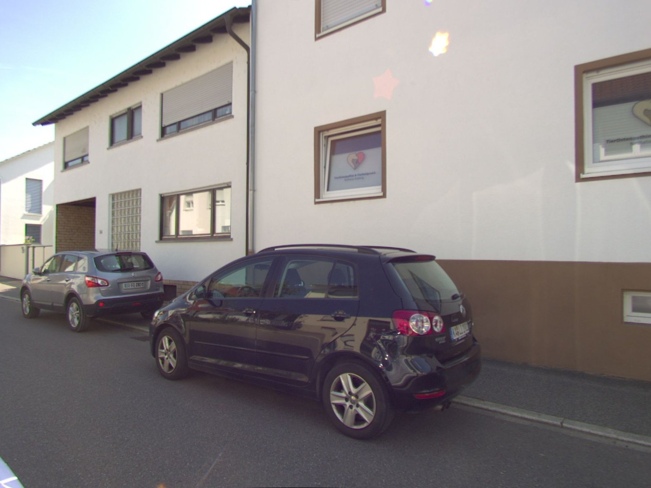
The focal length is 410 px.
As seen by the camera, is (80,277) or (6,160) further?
(6,160)

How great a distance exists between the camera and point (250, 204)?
836cm

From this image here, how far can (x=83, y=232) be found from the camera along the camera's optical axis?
16226mm

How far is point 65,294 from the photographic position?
7.84 meters

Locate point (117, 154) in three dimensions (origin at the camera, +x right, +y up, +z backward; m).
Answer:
(-6.61, 2.77, -12.46)

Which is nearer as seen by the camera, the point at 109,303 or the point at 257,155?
the point at 109,303

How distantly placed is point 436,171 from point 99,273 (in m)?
6.27

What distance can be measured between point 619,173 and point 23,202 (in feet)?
96.0

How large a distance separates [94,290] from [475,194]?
678 centimetres

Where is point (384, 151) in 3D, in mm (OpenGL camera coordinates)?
(1001, 1542, -7009)

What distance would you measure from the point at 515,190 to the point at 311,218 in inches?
133

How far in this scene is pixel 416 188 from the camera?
6356 mm

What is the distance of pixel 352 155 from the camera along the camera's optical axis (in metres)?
7.32

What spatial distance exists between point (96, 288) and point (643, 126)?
8.62 metres

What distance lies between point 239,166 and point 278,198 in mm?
1699

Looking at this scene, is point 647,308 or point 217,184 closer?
point 647,308

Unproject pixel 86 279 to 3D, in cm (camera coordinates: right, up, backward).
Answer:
(-455, -66, -744)

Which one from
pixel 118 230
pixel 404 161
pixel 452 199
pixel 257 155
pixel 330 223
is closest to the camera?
pixel 452 199

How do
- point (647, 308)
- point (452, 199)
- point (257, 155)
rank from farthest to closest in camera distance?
point (257, 155) > point (452, 199) > point (647, 308)

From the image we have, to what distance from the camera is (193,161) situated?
10038 mm

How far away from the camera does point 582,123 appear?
510 centimetres

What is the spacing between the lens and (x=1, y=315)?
940 cm

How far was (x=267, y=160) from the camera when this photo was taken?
816cm
